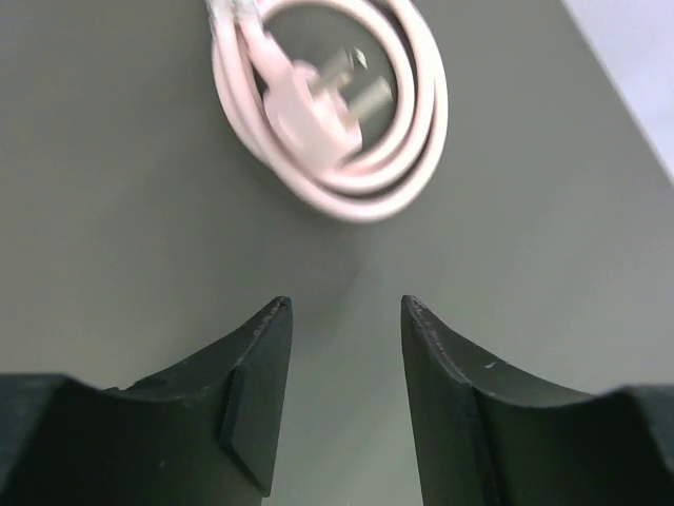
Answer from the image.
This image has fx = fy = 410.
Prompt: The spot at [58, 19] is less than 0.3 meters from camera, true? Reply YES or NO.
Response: YES.

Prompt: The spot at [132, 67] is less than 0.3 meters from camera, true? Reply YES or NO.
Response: YES.

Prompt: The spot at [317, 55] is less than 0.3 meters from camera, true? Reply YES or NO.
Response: YES.

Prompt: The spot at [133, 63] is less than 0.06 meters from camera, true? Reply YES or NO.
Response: NO.

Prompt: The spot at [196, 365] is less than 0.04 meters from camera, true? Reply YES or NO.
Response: NO.

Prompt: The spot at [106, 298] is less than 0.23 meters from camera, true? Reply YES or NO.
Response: YES.

